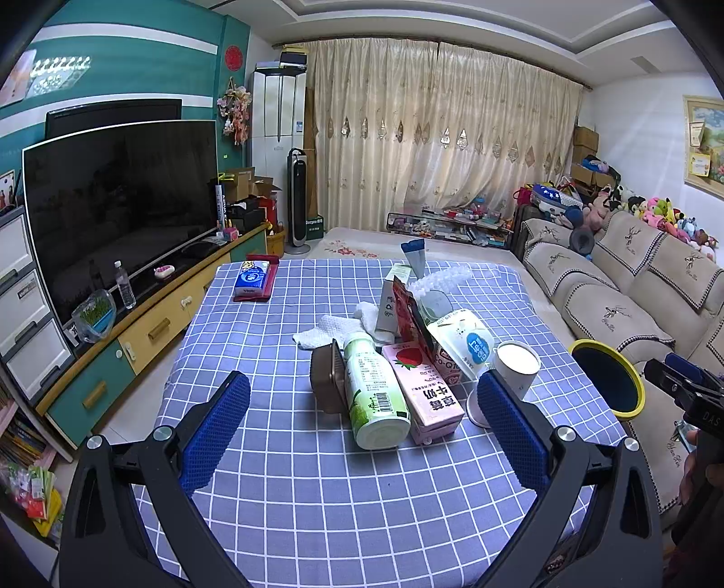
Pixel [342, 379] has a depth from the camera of 0.276 m.
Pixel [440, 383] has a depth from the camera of 0.286 m.
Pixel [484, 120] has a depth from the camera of 2.241 m.
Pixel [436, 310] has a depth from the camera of 0.365 m.
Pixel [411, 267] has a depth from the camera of 0.460 m.
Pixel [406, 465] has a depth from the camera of 0.237 m.
